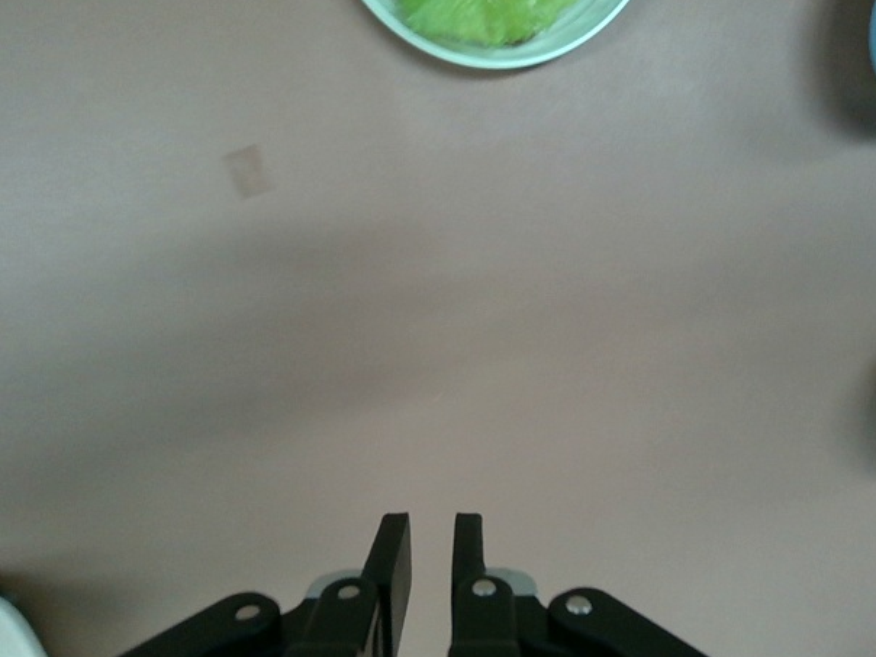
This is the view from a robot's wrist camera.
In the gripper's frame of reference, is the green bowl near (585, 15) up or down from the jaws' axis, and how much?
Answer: Up by 23.8 cm
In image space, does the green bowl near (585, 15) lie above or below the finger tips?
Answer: Above
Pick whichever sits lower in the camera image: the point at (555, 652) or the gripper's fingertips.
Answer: The point at (555, 652)
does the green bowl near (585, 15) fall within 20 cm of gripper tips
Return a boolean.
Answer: False
